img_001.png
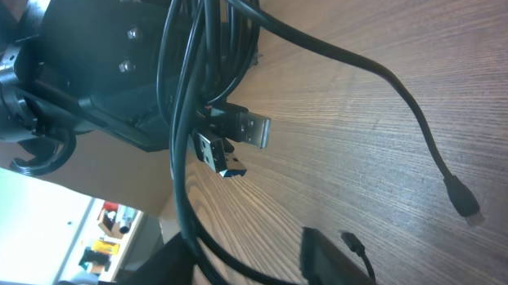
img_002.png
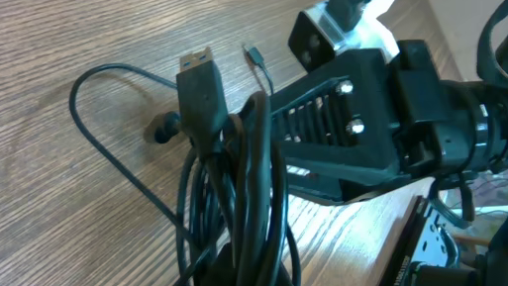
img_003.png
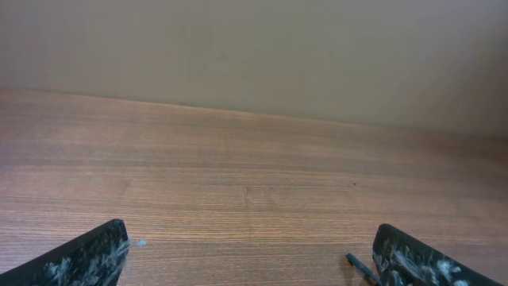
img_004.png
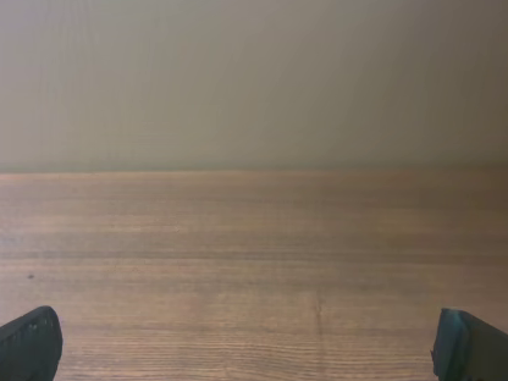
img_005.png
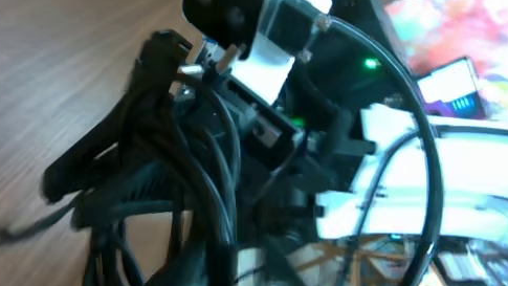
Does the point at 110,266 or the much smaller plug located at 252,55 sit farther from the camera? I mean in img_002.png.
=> much smaller plug located at 252,55
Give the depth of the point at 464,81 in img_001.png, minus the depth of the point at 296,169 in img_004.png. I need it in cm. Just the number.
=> -42.4
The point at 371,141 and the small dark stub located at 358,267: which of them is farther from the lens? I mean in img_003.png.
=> point at 371,141
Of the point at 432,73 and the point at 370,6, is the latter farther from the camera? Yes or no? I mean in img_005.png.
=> No
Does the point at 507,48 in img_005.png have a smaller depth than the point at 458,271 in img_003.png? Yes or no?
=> No
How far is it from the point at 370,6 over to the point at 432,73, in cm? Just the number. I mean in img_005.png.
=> 227.2
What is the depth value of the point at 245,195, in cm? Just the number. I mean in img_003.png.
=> 37.0
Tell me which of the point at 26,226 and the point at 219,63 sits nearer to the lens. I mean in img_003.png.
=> point at 26,226
